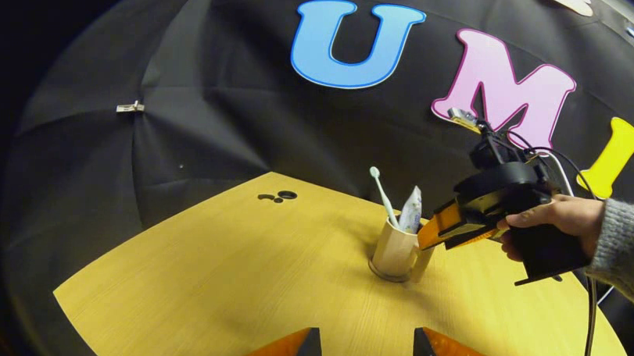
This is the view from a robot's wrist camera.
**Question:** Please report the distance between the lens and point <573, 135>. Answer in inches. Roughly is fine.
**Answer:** It's 16 in away.

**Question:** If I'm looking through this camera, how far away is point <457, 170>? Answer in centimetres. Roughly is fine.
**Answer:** About 58 cm from the camera.

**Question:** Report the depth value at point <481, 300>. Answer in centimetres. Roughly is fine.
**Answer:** The depth is 35 cm.

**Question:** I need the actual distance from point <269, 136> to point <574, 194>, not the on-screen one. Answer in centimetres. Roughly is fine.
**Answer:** Just about 94 cm.

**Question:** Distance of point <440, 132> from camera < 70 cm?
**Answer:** yes

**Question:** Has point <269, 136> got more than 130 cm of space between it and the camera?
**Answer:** no

